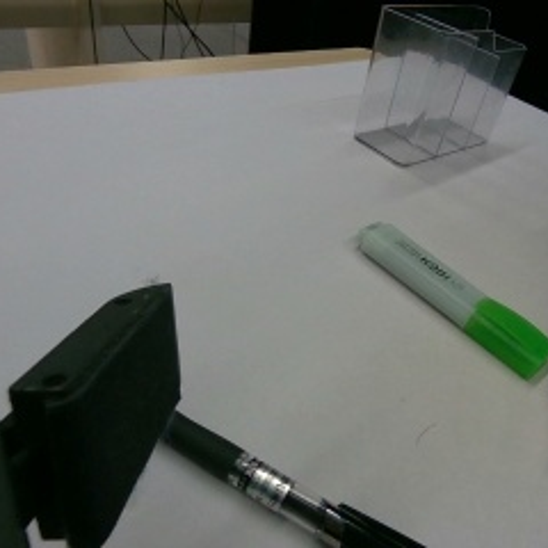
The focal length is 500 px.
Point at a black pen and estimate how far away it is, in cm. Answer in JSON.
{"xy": [341, 526], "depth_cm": 16.1}
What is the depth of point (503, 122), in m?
0.51
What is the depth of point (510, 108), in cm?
55.4
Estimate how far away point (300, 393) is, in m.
0.21
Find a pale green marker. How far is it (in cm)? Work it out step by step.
Position in the image: (494, 325)
Endpoints: (368, 226), (544, 364)
Size in the image = √((544 − 368)² + (364 − 226)²) = 224 px
True size ≈ 11.8 cm
Depth = focal length × true size / size in the image = 500 × 11.8 / 224 = 26.3 cm
